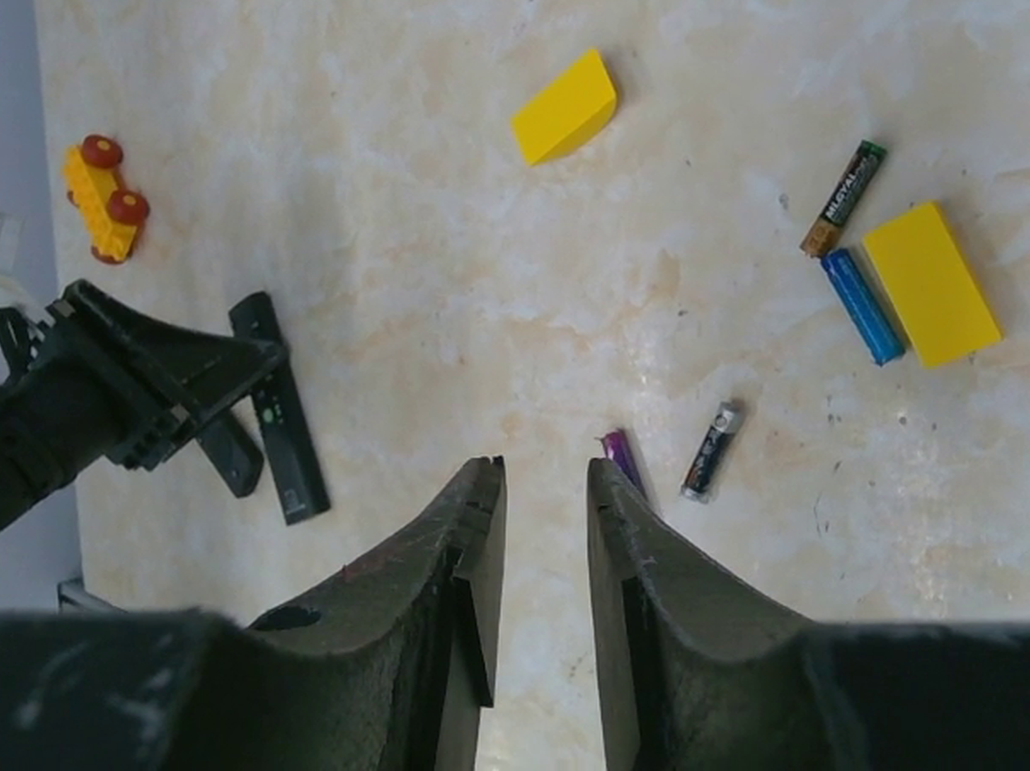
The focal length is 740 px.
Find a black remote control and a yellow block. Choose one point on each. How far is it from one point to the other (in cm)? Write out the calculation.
Black remote control: at (251, 315), depth ≈ 48.7 cm
Yellow block: at (928, 281), depth ≈ 23.7 cm
Gap in the image plane ≈ 32.4 cm
Depth gap = 48.7 - 23.7 = 25.0 cm
Straight-line distance = √(gap in the image plane² + depth gap²) = √(32.4² + 25.0²) = 40.9 cm
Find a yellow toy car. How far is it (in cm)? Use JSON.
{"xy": [111, 205], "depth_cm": 57.1}
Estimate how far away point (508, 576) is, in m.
0.379
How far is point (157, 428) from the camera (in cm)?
39.0
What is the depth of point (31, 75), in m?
0.741
